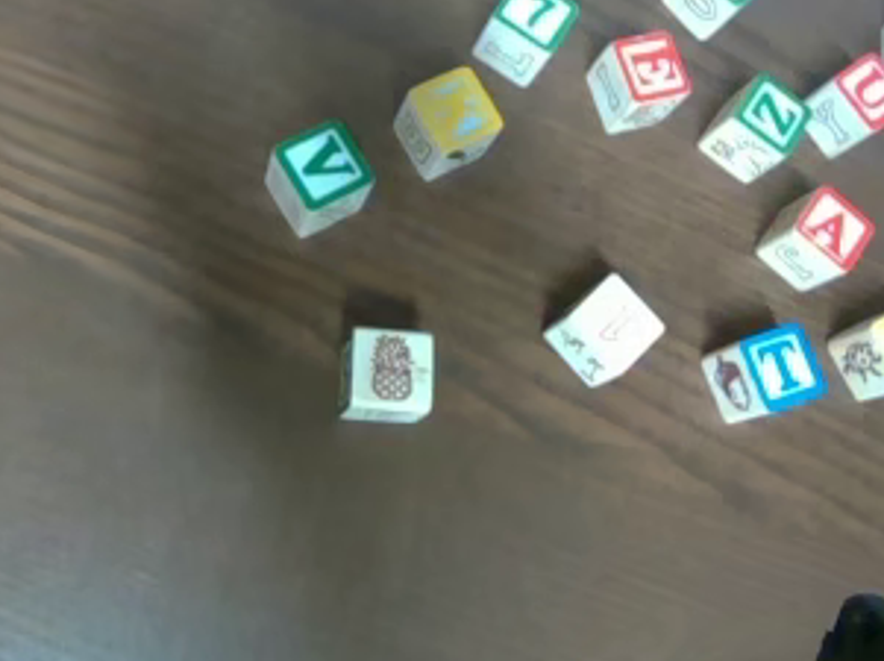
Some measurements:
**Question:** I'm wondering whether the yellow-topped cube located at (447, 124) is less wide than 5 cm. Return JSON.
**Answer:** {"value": true}

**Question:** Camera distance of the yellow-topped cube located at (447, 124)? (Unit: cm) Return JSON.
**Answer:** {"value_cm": 38.2}

